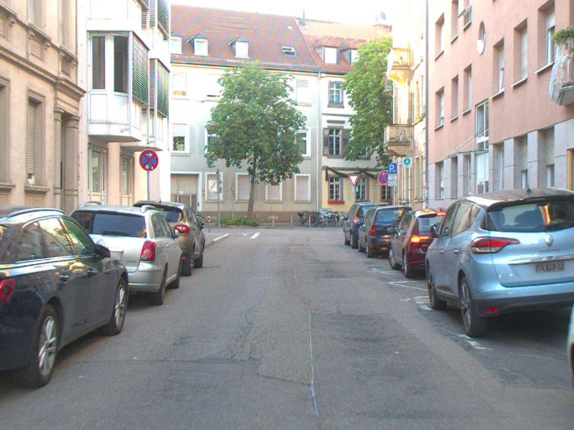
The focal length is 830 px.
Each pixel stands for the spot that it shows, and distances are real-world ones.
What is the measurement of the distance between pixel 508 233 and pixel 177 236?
7.60m

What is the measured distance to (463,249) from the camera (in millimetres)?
10358

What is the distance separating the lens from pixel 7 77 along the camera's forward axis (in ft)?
56.8

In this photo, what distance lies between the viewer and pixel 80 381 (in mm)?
7365

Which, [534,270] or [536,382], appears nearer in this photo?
[536,382]

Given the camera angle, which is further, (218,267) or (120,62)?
(120,62)

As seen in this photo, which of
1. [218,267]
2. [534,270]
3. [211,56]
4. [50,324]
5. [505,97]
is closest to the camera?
[50,324]

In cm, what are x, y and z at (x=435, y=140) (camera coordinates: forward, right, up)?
(3416, 613, 296)

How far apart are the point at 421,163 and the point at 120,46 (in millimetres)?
16819

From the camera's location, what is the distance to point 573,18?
682 inches

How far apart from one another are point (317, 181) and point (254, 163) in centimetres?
960

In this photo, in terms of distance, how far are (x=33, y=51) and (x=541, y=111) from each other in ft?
39.1

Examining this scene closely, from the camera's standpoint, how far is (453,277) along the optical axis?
35.9ft

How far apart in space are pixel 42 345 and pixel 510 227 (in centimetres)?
530

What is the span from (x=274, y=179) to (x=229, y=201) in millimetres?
5292

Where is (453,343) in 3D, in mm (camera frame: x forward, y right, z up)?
(8990, 1817, -1337)

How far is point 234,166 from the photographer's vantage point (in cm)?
6588

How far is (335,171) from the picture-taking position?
227ft

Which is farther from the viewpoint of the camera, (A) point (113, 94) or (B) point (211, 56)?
(B) point (211, 56)

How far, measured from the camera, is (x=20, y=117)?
59.3 ft

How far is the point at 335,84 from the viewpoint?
6943 cm

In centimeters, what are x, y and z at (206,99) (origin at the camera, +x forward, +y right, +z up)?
(6504, -629, 861)

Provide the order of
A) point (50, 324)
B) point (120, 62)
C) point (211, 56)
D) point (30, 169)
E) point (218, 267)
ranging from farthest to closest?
point (211, 56) > point (120, 62) > point (218, 267) > point (30, 169) > point (50, 324)
